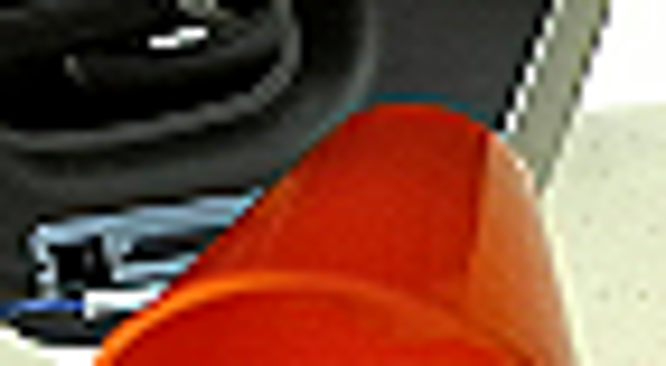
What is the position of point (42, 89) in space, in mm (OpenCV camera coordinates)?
(-178, -59, 546)

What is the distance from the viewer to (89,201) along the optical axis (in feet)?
1.72

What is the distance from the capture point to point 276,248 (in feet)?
0.44

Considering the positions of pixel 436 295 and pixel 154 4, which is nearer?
pixel 436 295

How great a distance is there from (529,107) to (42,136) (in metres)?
0.28

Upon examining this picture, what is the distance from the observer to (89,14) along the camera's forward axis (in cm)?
43.5

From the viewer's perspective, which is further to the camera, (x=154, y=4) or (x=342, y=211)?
(x=154, y=4)

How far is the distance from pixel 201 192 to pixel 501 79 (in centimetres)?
18.1

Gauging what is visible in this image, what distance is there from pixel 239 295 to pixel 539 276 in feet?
0.18

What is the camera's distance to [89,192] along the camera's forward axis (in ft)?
1.72

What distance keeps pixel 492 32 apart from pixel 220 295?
29.8 cm

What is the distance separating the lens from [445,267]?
0.420 feet

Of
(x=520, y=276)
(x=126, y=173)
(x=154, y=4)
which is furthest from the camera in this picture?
(x=126, y=173)

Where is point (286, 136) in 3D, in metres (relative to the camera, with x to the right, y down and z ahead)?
(-0.024, -0.025, 0.451)

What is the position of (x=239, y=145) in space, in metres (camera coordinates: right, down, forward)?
(-0.049, -0.021, 0.464)

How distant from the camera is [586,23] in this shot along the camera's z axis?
1.537 feet

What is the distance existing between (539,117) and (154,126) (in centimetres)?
20.8

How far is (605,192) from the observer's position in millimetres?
754

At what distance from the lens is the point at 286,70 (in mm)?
430

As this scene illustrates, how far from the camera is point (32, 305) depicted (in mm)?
565

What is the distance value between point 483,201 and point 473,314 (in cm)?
4.1

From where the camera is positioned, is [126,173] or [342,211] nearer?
[342,211]

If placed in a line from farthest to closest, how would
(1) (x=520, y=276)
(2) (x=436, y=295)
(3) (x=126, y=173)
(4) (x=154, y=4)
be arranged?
(3) (x=126, y=173)
(4) (x=154, y=4)
(1) (x=520, y=276)
(2) (x=436, y=295)
